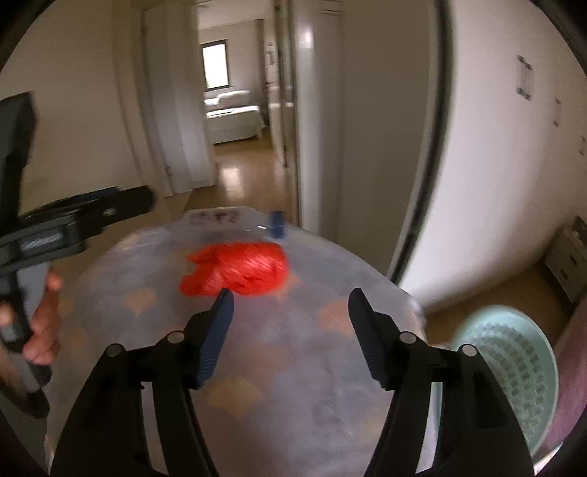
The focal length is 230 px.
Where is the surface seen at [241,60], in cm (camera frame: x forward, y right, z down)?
(367.3, -111.2, -384.4)

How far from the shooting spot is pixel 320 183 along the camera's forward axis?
105.0 centimetres

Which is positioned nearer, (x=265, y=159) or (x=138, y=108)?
(x=138, y=108)

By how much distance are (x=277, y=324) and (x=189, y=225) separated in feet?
0.618

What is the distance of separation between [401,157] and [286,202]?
1.446m

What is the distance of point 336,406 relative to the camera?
162 millimetres

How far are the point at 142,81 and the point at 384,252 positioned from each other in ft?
7.792

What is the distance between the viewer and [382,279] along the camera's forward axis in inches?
10.67

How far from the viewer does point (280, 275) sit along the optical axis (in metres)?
0.249

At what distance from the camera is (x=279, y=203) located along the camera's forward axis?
190.0 cm

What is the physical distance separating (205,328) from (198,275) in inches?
6.34

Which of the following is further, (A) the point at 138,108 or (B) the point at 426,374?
(A) the point at 138,108

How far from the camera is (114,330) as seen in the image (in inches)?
8.45

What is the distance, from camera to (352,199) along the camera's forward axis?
0.930m

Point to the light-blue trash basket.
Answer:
(514, 370)

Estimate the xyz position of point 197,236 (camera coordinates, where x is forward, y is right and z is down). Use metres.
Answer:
(0.306, -0.138, -0.003)

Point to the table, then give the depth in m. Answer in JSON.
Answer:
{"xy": [257, 395], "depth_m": 0.175}

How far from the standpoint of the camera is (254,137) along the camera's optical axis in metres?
3.546

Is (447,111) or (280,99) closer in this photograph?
(447,111)
